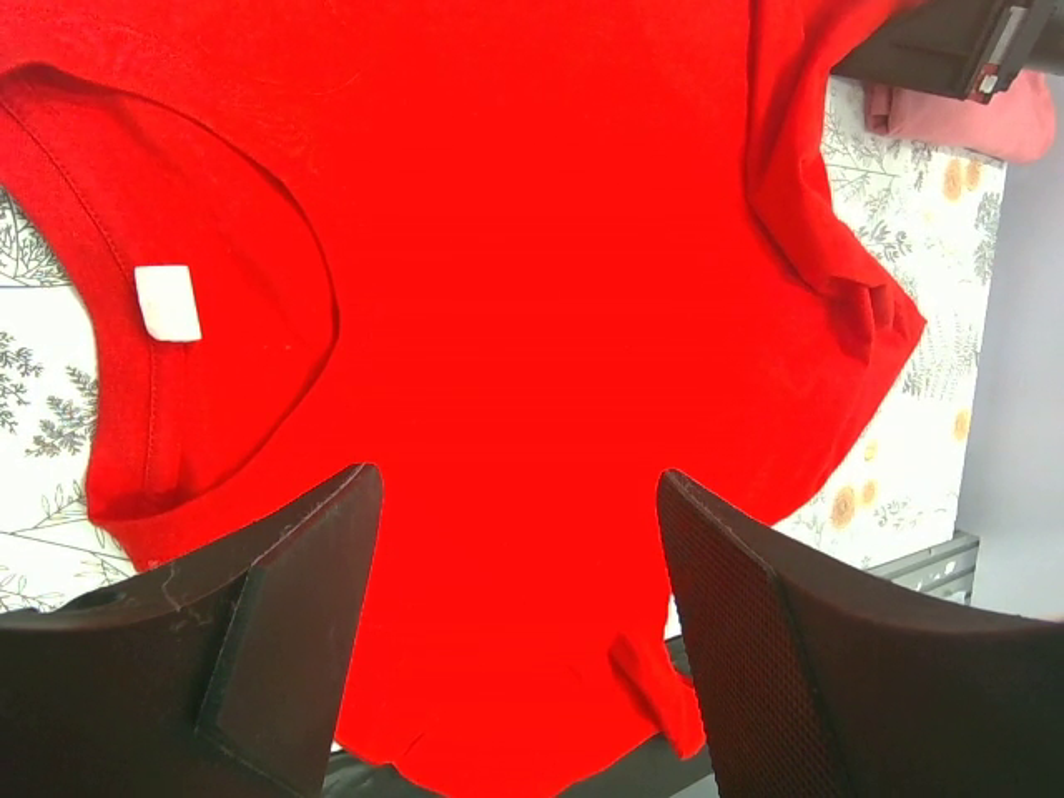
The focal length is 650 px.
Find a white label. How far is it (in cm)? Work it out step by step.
Location: (163, 286)
Endpoints: (160, 266), (174, 341)
Size in pixels = sqrt((174 - 160)**2 + (341 - 266)**2) = 76 px
Actual size ~ 2.6 cm
Distance = focal length * actual size / size in pixels = 650 * 2.6 / 76 = 22.2 cm
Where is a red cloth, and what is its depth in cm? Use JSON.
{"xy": [522, 258], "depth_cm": 31.7}
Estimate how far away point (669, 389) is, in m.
0.391
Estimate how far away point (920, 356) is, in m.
0.576
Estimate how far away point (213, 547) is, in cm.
9.6
